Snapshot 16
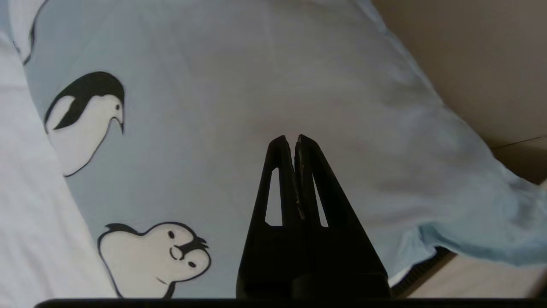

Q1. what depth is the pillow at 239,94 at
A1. Approx. 179 millimetres

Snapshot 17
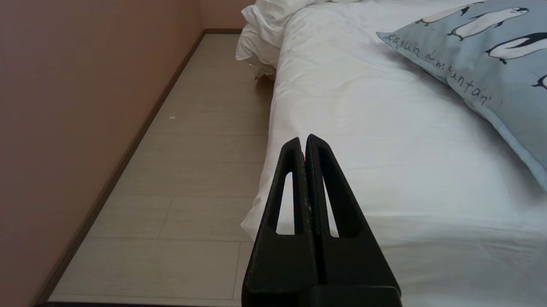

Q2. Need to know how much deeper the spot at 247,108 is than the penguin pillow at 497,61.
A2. Approx. 1133 millimetres

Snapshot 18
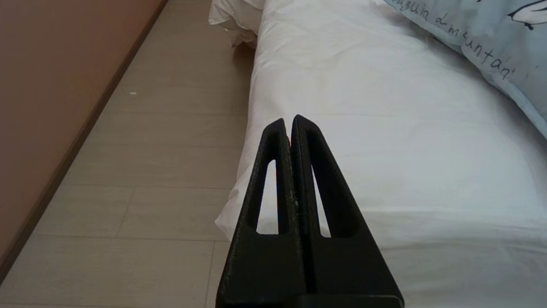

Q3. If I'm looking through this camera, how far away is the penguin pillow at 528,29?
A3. Approx. 497 millimetres

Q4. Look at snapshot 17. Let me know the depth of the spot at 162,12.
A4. Approx. 1702 millimetres

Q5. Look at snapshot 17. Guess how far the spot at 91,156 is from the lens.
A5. Approx. 1104 millimetres

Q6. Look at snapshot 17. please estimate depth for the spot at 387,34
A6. Approx. 771 millimetres

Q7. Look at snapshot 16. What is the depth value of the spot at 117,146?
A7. Approx. 201 millimetres

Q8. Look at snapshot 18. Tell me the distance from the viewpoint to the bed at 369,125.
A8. Approx. 512 millimetres

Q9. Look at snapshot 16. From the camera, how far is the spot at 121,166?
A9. Approx. 201 millimetres

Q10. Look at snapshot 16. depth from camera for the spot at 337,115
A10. Approx. 168 millimetres

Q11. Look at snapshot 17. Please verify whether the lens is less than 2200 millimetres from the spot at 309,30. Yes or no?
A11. Yes

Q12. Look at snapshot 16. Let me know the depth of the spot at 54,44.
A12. Approx. 222 millimetres

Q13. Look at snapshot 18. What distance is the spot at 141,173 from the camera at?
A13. Approx. 1203 millimetres

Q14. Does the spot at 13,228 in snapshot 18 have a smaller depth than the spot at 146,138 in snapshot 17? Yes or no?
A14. Yes

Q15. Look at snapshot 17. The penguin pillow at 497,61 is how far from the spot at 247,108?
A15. Approx. 1257 millimetres

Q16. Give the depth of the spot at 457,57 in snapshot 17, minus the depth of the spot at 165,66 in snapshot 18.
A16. -1137 millimetres

